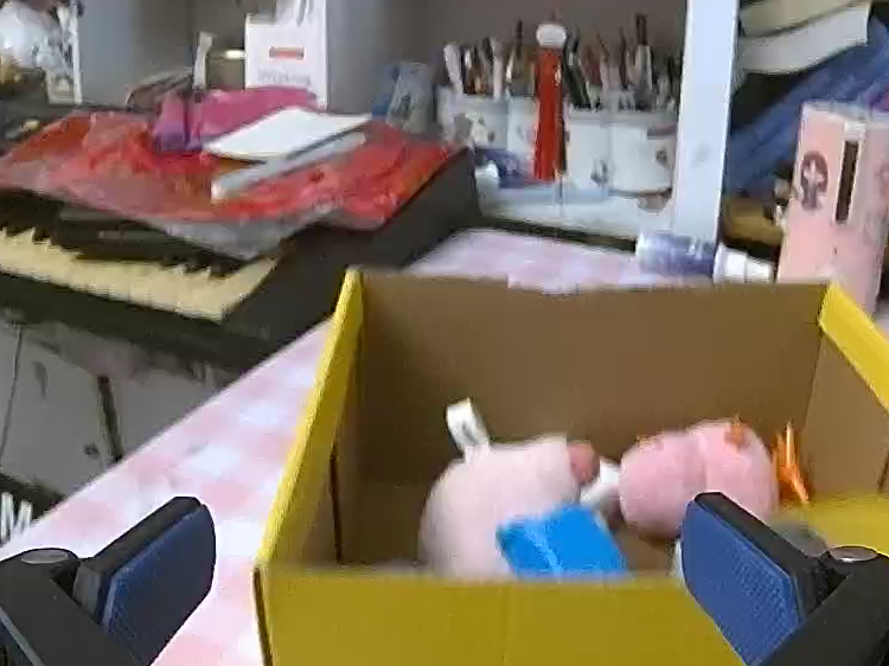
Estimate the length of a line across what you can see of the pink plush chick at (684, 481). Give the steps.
Actual size ≈ 7.3 cm
Opposite edges: (620, 497), (770, 461)
Size in pixels = √((770 - 620)² + (497 - 461)²) = 154 px
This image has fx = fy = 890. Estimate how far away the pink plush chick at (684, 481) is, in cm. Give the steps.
Distance = focal length × actual size / size in pixels = 890 × 7.3 / 154 = 42.2 cm
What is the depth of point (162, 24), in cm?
120.6
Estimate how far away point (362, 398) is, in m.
0.423
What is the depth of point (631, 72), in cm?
95.2
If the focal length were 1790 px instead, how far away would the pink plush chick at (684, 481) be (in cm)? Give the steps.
Distance = focal length × actual size / size in pixels = 1790 × 7.3 / 154 = 84.9 cm
